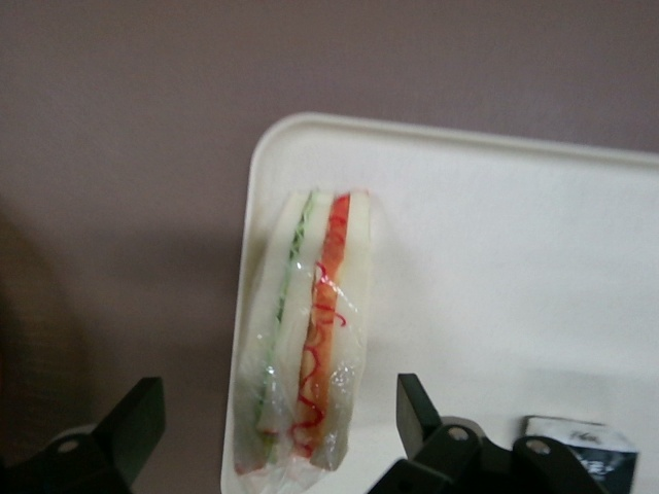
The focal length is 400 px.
* **depth of the sandwich at <309, 340>:** 7 in.
